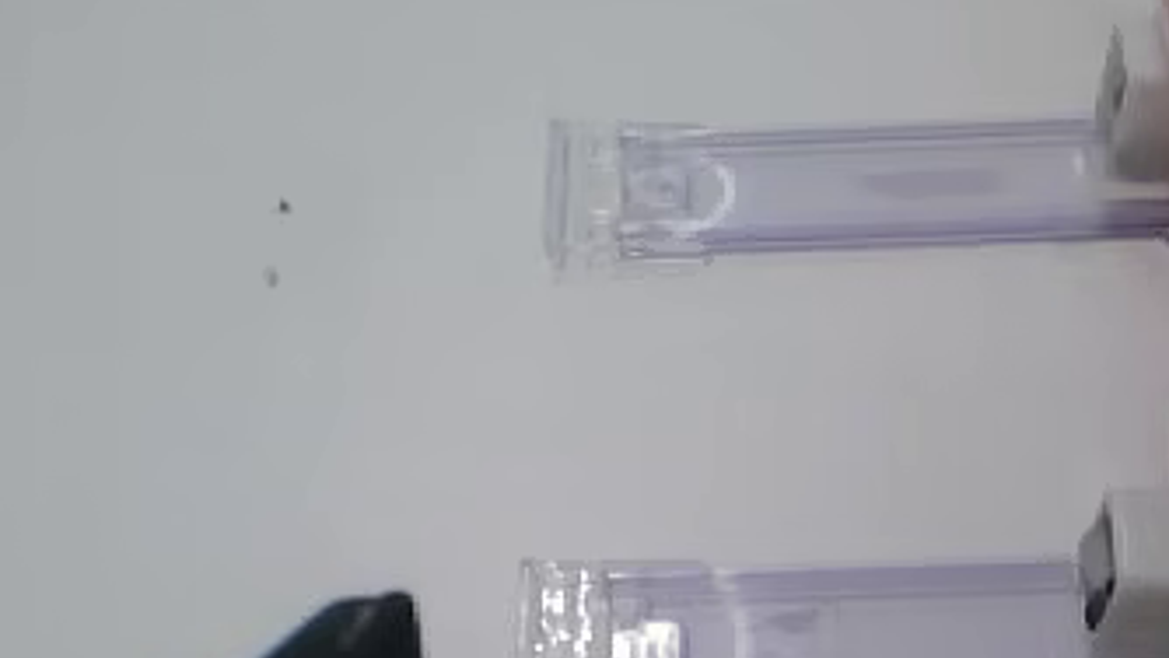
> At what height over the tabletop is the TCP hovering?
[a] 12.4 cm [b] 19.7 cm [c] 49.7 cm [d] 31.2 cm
b
